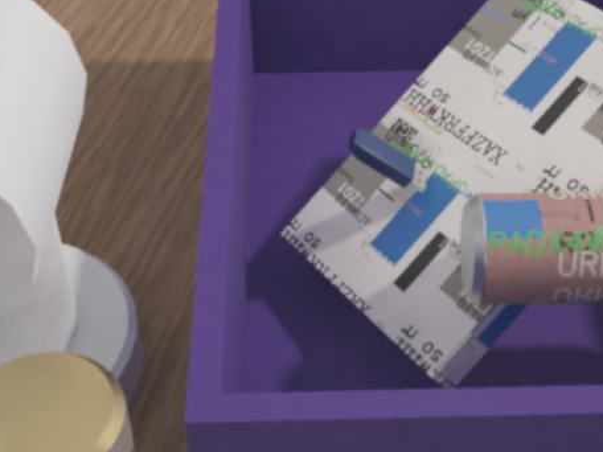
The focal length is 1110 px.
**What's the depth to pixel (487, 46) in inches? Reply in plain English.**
Along the camera's viewing axis, pixel (487, 46) is 24.0 inches out.

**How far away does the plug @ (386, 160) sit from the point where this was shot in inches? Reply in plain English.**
The camera's distance to the plug @ (386, 160) comes out to 22.6 inches.

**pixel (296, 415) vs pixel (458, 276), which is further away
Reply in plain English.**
Checking pixel (296, 415) against pixel (458, 276), the farther from the camera turns out to be pixel (458, 276).

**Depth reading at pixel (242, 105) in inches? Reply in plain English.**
From the viewpoint of this photo, pixel (242, 105) is 25.0 inches away.

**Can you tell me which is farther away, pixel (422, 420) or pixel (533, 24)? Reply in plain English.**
Seen from the camera, of pixel (422, 420) and pixel (533, 24) the further one is pixel (533, 24).

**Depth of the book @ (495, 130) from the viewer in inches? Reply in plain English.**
Judging by eye, the book @ (495, 130) is 22.9 inches from the camera.

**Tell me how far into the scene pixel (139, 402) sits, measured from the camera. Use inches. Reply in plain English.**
The camera sees pixel (139, 402) at a depth of 23.0 inches.

